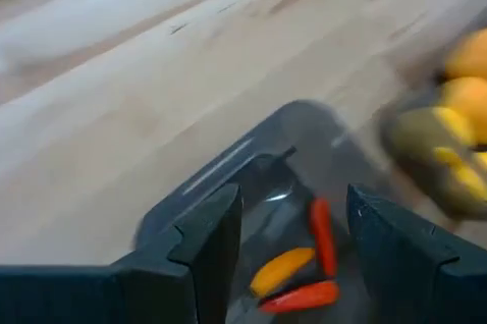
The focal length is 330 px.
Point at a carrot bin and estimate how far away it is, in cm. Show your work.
Position in the image: (321, 218)
Edge pixels: (318, 199), (328, 276)
Apparent size = √((328 - 318)² + (276 - 199)²) = 78 px
Actual size ≈ 5.9 cm
Distance from the camera = focal length · actual size / apparent size = 330 · 5.9 / 78 = 25.0 cm
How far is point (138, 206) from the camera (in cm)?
23.7
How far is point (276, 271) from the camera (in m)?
0.236
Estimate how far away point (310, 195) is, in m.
0.274
